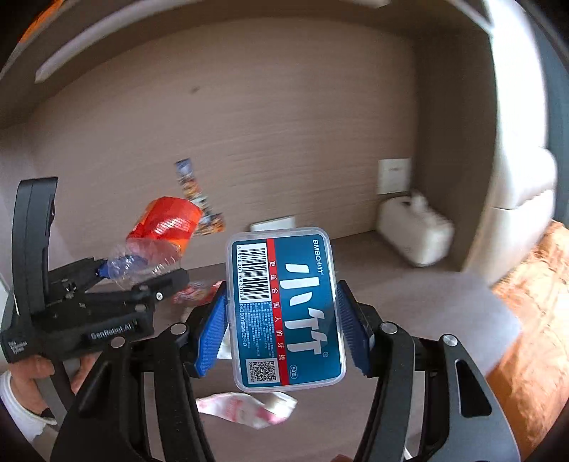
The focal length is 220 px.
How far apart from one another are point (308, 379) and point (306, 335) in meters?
0.021

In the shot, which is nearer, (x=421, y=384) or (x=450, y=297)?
(x=421, y=384)

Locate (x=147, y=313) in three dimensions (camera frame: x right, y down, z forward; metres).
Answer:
(-0.083, 0.048, 0.107)

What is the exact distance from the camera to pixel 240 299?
9.7cm

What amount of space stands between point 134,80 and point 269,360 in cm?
44.3

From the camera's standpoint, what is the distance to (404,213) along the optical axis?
16.23 inches

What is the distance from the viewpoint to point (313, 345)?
0.088m

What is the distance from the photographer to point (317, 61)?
301 millimetres

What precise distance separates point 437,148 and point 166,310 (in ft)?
2.156

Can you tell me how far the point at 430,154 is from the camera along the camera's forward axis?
389 millimetres

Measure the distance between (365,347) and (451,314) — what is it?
0.360m

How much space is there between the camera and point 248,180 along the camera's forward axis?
0.398 meters

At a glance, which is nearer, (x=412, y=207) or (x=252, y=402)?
(x=252, y=402)

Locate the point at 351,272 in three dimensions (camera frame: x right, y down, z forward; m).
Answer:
(0.135, 0.076, 0.415)

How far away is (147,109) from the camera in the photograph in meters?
0.281

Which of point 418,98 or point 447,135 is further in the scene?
point 418,98

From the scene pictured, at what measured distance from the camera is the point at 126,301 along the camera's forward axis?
0.112 m

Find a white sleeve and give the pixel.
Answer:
(11, 402)
